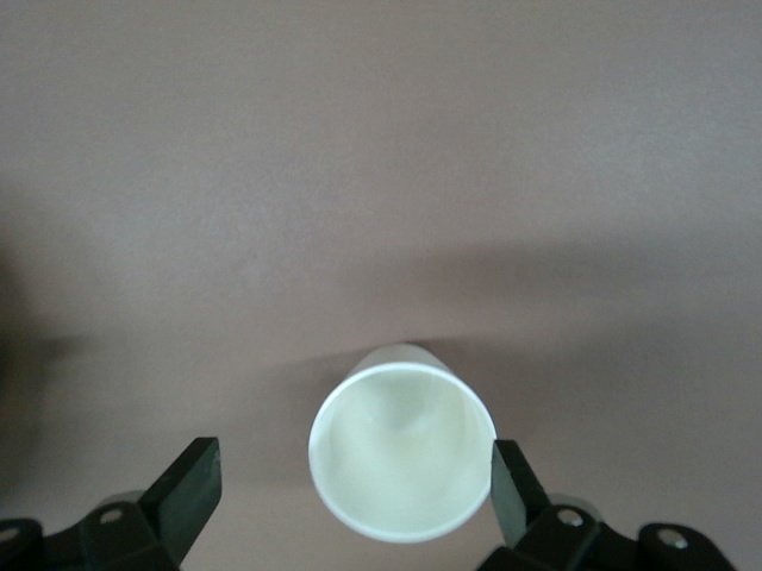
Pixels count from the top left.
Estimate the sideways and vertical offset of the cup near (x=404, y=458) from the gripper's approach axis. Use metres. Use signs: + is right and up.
0.021, -0.035
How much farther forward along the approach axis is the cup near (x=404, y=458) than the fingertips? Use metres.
0.079
